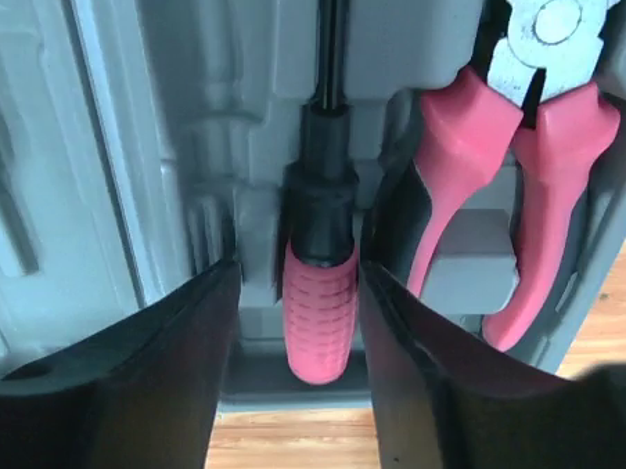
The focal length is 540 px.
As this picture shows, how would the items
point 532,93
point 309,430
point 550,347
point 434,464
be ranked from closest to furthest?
point 434,464 < point 532,93 < point 550,347 < point 309,430

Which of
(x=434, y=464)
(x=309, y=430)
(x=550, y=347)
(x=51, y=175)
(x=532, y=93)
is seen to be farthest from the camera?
(x=309, y=430)

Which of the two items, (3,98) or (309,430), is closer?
(3,98)

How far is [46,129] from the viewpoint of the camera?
129 mm

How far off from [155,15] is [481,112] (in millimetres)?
70

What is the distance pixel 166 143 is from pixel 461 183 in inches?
2.67

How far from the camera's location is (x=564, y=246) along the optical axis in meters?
0.14

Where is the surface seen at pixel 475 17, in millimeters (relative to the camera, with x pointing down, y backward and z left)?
(-44, -106, -33)

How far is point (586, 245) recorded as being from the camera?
5.81 inches

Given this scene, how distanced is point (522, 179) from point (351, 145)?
0.05 m

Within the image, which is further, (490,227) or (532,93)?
(490,227)

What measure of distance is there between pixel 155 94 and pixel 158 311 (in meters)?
0.04

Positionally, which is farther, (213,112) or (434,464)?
(213,112)

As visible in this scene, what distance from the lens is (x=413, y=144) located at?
0.440 feet

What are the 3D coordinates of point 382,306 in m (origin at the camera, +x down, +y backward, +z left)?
(0.015, -0.115, -0.015)

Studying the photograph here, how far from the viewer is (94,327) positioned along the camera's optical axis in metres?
0.18

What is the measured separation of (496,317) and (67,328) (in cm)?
13.9

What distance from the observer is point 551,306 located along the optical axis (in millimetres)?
161

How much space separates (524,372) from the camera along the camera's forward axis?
0.08 m

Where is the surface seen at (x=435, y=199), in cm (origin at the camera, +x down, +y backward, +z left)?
(-0.9, -13.1, -3.0)

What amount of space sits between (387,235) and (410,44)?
53mm

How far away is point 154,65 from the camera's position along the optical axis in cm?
10.7

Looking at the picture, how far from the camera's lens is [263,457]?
10.09 inches
